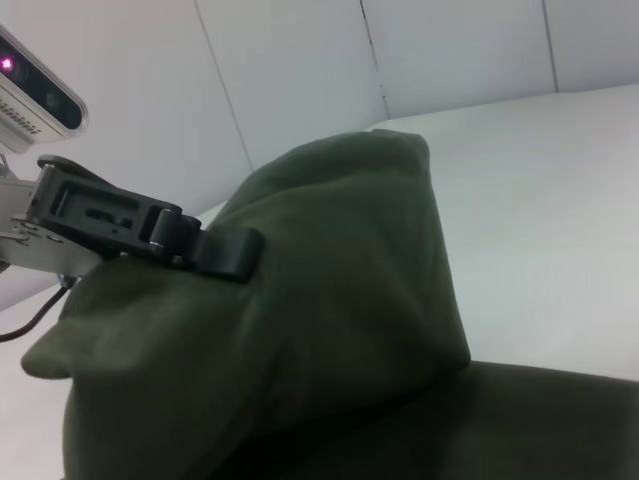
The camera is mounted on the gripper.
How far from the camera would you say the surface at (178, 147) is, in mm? Close to 1011 millimeters.
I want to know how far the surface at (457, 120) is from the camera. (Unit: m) Approximately 1.113 meters.
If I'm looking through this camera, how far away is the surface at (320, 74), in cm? Close to 122.2 centimeters.
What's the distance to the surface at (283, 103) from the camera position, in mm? The camera is 1162 millimeters from the surface at (283, 103).
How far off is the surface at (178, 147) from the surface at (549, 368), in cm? About 79.1 centimeters, straight-line.
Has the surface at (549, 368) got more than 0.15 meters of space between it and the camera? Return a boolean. true
